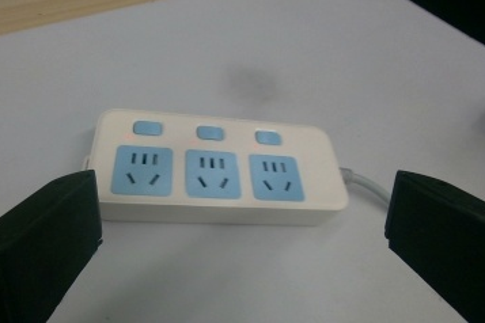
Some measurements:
Is the power strip over 20 cm wide?
a: Yes
b: No

b

In the picture, would the blue switch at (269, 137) be moved right or left to get to the small blue button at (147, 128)?
a: right
b: left

b

For a robot that picked up the power strip, which way would it carry it to reach the blue switch, left or right in the frame?
a: left
b: right

b

